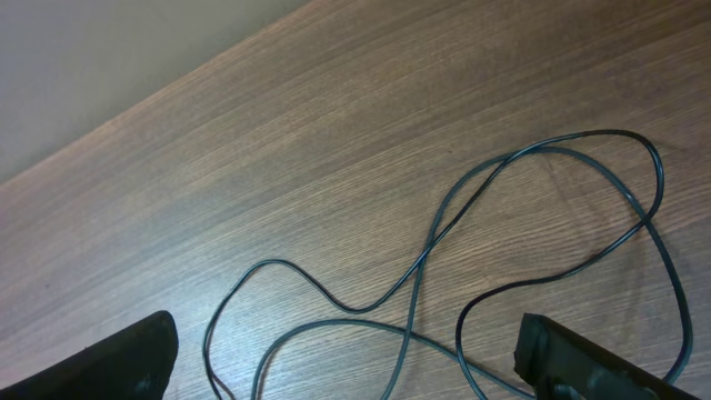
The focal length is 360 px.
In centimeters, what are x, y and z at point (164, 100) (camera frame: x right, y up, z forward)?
(-24.5, 12.9, 47.0)

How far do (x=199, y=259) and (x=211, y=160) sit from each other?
0.369ft

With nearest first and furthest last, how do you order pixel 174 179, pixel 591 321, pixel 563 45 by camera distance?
pixel 591 321, pixel 563 45, pixel 174 179

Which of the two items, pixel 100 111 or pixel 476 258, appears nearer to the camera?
pixel 476 258

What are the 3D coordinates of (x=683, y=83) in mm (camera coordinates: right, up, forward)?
(250, 87, 269)

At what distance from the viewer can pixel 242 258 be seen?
13.97 inches

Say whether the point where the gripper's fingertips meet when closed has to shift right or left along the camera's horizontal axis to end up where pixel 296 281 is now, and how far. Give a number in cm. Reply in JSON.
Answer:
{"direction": "left", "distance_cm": 5.1}

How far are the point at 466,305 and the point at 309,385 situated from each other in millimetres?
144

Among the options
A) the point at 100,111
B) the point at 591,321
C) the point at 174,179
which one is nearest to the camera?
the point at 591,321

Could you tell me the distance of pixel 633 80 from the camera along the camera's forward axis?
28.2 cm

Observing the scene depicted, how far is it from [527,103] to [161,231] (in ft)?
1.290

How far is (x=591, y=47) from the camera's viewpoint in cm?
30.1

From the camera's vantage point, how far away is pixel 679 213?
0.246 metres

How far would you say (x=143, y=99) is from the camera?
1.609ft

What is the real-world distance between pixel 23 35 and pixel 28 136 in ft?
0.571

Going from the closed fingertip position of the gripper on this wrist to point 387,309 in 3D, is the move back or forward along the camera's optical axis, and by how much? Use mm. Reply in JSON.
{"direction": "forward", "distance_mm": 198}

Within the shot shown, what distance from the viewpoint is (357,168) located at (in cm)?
34.1

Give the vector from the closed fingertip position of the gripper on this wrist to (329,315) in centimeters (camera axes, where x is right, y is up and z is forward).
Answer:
(-1.9, -6.4, 21.3)

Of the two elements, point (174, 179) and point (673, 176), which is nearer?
point (673, 176)

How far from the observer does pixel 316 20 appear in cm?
41.9

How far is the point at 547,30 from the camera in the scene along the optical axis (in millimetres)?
319

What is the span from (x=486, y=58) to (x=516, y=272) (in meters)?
0.195

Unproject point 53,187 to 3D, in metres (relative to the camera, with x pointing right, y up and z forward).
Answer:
(-0.414, 0.017, 0.496)

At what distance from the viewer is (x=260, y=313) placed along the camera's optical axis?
330 millimetres

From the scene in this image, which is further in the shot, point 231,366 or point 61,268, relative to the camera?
point 61,268

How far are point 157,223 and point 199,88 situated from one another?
0.177m

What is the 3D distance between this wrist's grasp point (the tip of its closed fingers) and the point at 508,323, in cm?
20.9
